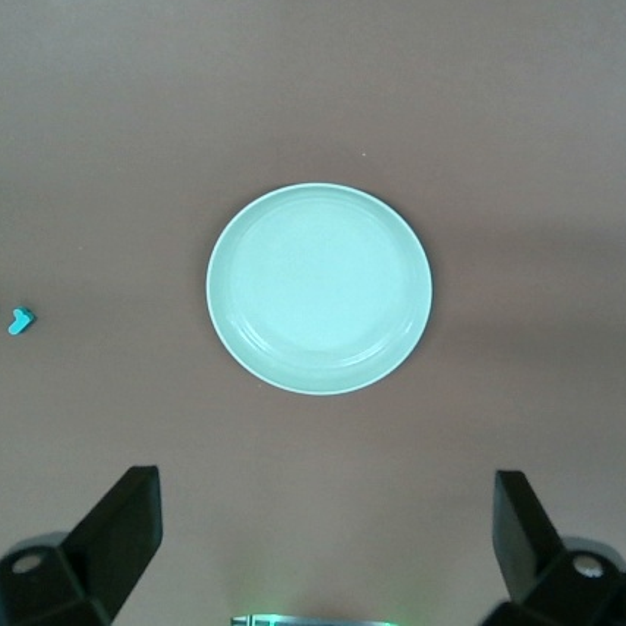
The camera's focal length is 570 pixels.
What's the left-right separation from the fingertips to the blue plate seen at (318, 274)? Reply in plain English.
Should be 0.033 m to the left.

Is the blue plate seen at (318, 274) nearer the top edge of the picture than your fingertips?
Yes.

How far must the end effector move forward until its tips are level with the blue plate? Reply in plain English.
Looks like 0.363 m.

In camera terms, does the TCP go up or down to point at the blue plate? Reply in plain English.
Move the hand up.

